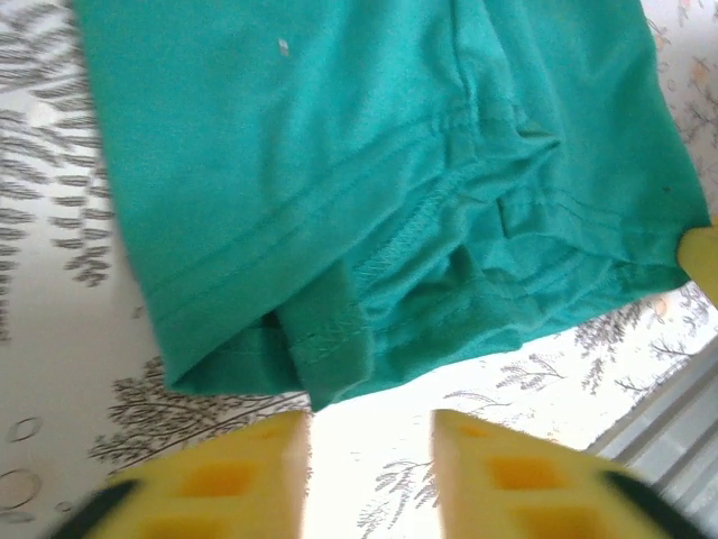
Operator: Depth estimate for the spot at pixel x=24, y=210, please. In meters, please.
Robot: 0.103
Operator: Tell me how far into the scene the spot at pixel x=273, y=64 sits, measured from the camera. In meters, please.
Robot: 0.126
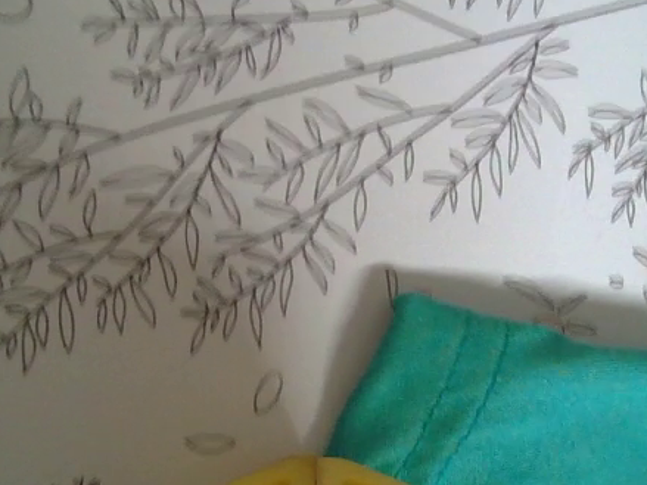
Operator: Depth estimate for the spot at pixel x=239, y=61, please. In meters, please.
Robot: 0.096
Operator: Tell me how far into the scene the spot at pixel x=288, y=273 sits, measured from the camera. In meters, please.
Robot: 0.096
